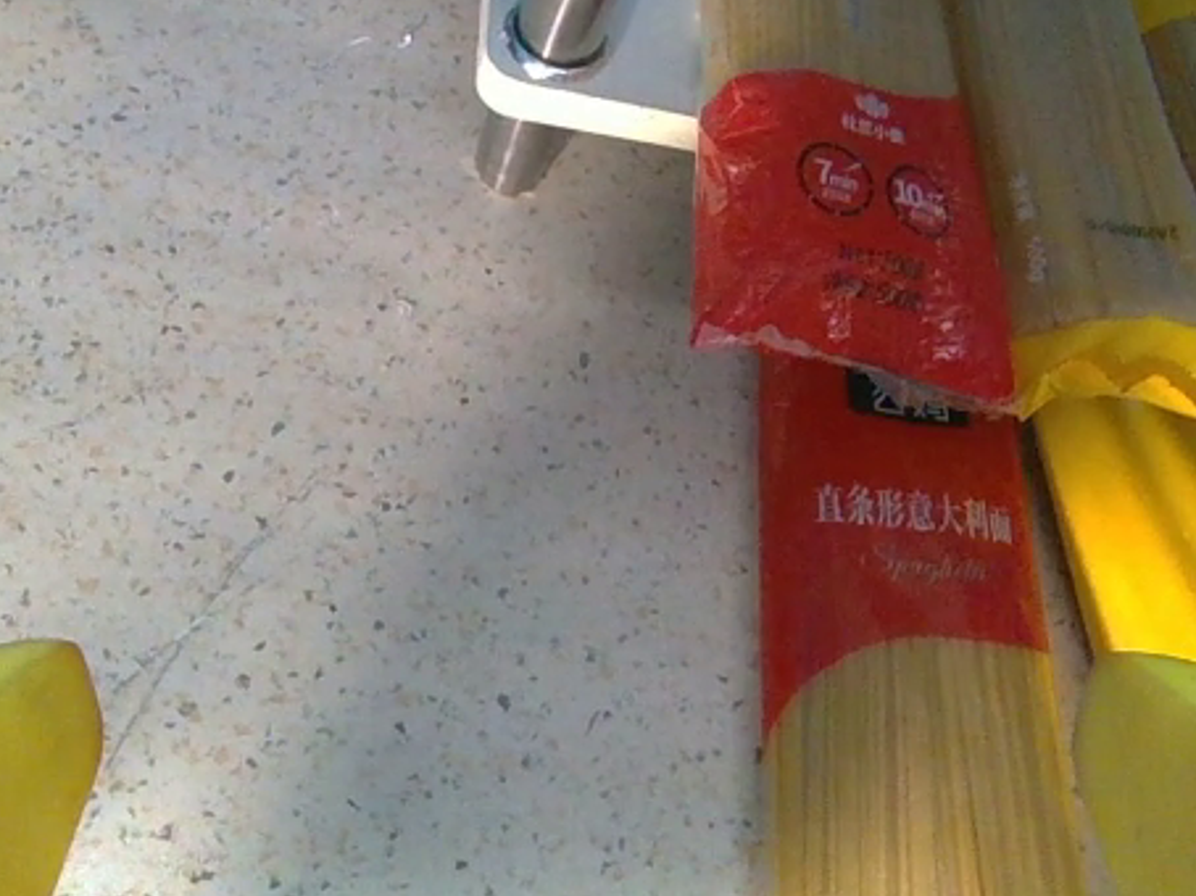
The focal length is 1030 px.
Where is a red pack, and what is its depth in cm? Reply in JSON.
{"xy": [894, 504], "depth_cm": 29.8}
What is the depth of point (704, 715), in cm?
28.3
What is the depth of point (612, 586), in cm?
29.3
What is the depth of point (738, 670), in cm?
29.2
